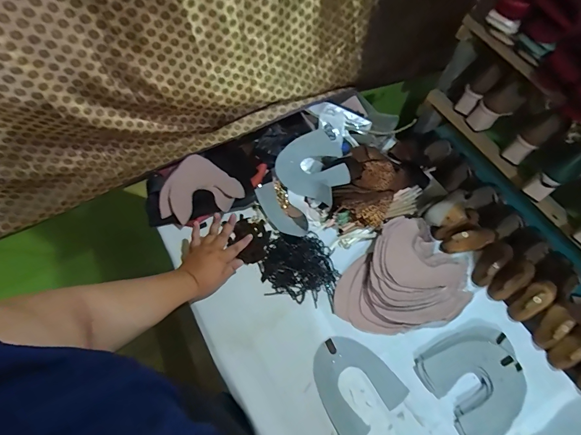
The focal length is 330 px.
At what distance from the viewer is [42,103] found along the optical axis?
1.992 feet

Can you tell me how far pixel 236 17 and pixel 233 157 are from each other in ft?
1.09

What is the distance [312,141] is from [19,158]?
65.3 centimetres

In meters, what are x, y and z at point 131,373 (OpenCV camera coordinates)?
(-0.136, 0.134, 0.280)

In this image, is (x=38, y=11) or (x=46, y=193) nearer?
(x=38, y=11)

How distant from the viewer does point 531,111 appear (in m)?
0.80

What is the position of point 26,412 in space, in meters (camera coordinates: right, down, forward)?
(-0.160, 0.119, 0.199)

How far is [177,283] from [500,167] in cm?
78.9

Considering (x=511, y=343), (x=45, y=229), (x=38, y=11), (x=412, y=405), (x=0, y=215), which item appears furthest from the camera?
(x=45, y=229)

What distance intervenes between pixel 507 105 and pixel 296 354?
0.74 metres

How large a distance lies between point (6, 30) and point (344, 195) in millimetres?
660

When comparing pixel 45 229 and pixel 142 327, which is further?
pixel 45 229

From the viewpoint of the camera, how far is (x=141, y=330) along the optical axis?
0.51 m

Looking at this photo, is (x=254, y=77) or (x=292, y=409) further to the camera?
(x=254, y=77)

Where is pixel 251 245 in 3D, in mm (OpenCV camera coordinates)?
(-88, 63, 745)

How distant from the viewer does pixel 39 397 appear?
0.684ft

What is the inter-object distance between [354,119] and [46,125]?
714 millimetres

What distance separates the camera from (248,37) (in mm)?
709

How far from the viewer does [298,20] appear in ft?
2.40

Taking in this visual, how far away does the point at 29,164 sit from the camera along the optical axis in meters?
0.72

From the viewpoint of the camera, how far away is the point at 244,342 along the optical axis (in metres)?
0.65

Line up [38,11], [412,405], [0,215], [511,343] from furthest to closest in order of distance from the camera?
[0,215], [511,343], [412,405], [38,11]

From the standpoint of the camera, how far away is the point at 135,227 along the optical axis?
1180mm
